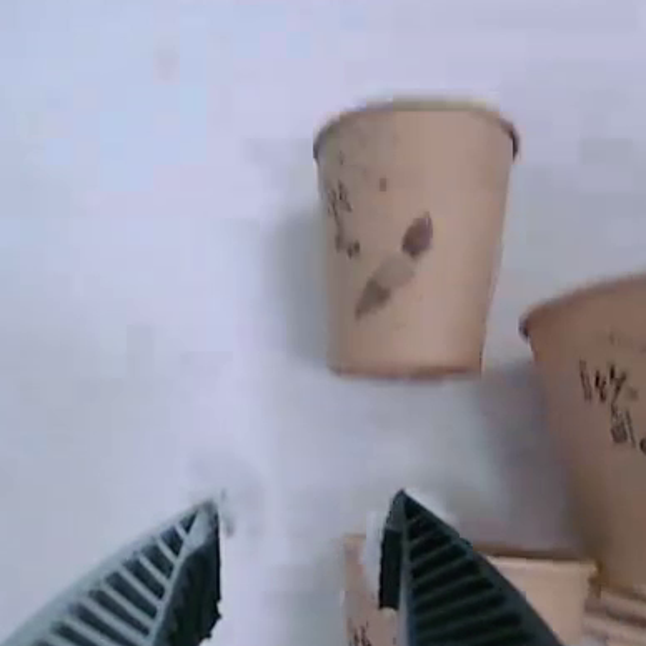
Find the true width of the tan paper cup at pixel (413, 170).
2.2 in
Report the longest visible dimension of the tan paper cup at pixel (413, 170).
3.2 in
